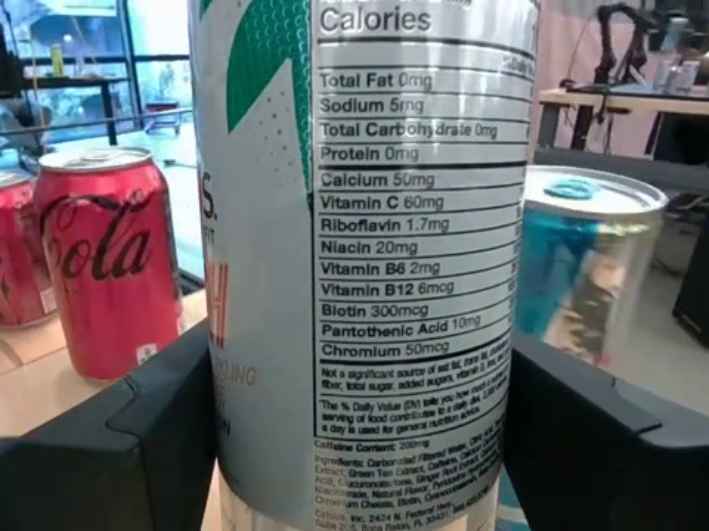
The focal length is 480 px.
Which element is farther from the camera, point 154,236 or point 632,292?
point 154,236

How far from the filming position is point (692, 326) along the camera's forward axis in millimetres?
1896

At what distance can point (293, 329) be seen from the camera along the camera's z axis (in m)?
0.07

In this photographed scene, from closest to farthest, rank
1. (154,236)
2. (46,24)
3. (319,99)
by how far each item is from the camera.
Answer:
1. (319,99)
2. (154,236)
3. (46,24)

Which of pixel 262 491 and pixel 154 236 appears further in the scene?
pixel 154 236

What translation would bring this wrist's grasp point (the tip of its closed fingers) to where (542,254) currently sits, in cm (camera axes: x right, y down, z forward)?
(5.2, -2.1, 3.3)

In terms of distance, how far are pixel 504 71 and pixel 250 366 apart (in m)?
0.06

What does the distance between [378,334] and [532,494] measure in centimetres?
4.4

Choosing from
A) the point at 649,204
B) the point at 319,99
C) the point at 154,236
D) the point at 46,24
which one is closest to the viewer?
the point at 319,99

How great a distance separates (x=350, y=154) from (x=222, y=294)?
0.097ft

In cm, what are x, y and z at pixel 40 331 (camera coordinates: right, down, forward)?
(-26.2, 5.5, 37.9)

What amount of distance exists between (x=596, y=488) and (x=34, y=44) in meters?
4.26

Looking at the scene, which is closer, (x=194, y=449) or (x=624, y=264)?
(x=194, y=449)

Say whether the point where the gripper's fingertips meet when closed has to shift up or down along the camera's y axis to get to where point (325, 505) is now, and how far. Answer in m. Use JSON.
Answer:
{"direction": "down", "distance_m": 0.019}

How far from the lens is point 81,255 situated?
8.52 inches

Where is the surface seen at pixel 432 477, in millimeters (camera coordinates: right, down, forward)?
(12, 33, 75)

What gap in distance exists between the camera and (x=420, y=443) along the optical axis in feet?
0.24

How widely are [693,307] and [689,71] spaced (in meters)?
0.99

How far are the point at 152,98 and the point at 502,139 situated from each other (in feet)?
14.46

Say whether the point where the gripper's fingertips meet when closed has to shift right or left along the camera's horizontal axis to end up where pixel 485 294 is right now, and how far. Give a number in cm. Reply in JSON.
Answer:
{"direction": "right", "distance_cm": 1.7}

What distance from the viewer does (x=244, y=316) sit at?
71 mm

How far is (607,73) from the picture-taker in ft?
7.70

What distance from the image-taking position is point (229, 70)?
0.06 meters

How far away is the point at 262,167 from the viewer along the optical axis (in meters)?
0.07

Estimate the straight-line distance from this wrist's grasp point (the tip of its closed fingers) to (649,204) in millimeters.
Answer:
94

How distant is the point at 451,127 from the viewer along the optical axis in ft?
0.21

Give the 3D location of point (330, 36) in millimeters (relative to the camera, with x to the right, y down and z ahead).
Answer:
(-3, -29, 60)
